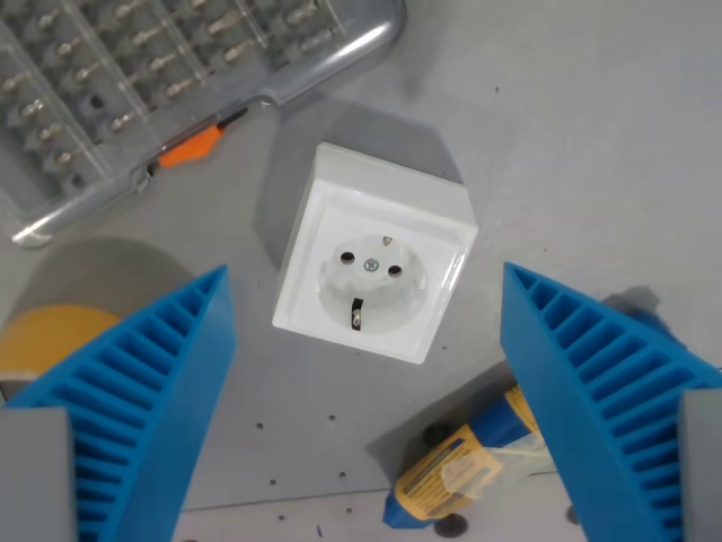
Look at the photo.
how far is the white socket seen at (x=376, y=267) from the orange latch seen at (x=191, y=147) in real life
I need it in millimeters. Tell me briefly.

Approximately 82 mm.

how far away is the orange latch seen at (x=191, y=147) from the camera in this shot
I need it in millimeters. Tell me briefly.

Close to 254 mm.

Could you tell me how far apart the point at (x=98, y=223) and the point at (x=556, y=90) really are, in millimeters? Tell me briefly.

Best guess: 192 mm.

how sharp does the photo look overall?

a bit soft and blurry

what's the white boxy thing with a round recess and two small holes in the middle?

it's a white electrical power socket.

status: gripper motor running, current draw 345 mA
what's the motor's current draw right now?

345 mA

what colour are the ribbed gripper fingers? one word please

blue

